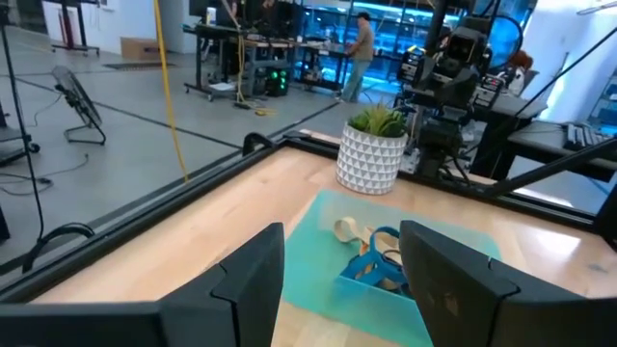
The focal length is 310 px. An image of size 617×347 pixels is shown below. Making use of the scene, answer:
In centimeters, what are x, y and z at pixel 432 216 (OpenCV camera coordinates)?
(23.4, 7.7, 60.0)

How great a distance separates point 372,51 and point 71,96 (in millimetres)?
3846

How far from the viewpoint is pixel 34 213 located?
171.6cm

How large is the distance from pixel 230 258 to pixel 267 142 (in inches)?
27.14

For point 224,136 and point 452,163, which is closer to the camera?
point 452,163

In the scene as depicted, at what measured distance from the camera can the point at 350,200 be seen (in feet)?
1.582

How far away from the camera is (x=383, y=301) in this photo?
1.022 feet

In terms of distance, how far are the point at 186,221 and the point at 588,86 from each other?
15.038 feet

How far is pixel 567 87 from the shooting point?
361.0 centimetres

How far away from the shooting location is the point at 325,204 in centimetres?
48.7

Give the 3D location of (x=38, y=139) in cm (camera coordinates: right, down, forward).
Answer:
(-224.5, -30.7, 253.9)

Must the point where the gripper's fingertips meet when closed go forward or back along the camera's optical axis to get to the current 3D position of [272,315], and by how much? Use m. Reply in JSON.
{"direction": "back", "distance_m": 0.022}

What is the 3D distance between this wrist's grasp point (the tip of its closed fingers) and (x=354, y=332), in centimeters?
27.3

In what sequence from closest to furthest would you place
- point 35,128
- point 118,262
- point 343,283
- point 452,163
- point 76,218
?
point 343,283 → point 118,262 → point 452,163 → point 76,218 → point 35,128

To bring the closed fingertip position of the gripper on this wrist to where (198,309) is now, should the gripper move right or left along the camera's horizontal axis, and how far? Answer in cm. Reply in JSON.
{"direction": "left", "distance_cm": 2.7}

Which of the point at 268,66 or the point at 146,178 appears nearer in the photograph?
the point at 146,178

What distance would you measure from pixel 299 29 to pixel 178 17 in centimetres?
219.0

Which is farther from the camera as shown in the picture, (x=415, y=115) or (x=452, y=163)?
(x=452, y=163)

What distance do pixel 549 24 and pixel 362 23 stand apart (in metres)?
2.394

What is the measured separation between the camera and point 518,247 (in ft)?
1.789

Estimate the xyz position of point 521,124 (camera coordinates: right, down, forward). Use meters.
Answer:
(0.794, -0.195, 1.169)

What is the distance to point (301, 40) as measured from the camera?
17.052 feet

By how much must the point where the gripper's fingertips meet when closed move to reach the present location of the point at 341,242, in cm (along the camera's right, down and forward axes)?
(3.7, 8.2, 37.0)

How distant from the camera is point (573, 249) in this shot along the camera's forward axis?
567mm

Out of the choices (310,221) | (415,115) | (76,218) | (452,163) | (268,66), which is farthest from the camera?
(268,66)

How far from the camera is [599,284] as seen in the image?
48.1cm

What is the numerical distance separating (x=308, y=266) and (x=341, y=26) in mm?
5153
